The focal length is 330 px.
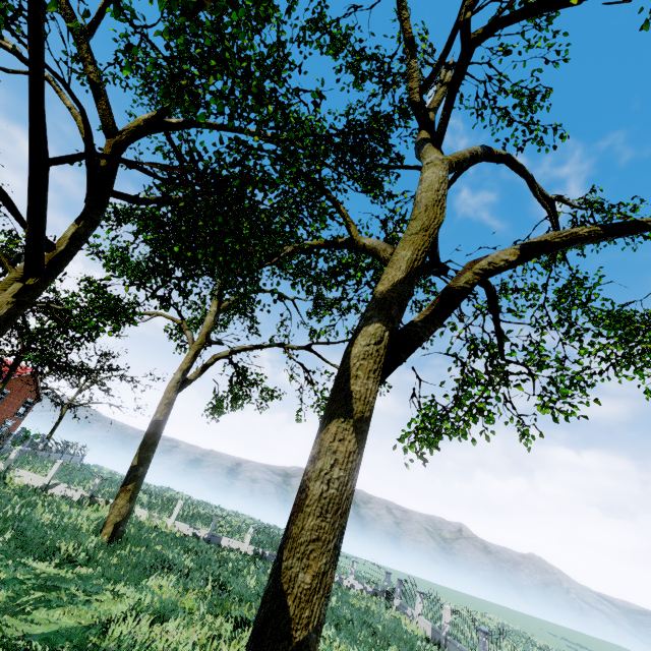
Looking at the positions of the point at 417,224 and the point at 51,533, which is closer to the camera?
the point at 417,224

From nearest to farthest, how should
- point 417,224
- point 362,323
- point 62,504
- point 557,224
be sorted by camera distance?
point 362,323 < point 417,224 < point 557,224 < point 62,504

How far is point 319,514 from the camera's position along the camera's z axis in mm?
4203

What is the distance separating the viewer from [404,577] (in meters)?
52.5

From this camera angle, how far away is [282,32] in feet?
27.4

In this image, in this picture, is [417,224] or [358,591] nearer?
[417,224]

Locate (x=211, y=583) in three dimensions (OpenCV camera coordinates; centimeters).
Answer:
(-587, 1322, 1669)

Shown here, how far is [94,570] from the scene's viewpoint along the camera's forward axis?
46.4 feet

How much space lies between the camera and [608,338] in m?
16.5

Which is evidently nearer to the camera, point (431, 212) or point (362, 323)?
point (362, 323)

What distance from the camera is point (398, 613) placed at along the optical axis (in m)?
24.1

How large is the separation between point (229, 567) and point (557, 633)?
59.5 m

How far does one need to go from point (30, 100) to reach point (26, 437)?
143 ft

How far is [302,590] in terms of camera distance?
3879 millimetres

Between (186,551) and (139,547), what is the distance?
4076 millimetres

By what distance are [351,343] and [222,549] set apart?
87.9 ft

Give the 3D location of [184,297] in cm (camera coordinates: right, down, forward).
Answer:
(-667, -132, 1541)

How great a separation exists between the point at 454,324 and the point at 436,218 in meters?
4.23

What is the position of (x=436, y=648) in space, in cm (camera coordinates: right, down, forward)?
(648, 1879, 1894)

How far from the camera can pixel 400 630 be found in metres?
20.1

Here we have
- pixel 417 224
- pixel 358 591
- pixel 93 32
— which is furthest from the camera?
pixel 358 591

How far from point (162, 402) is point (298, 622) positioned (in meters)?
20.1

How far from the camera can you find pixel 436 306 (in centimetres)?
578
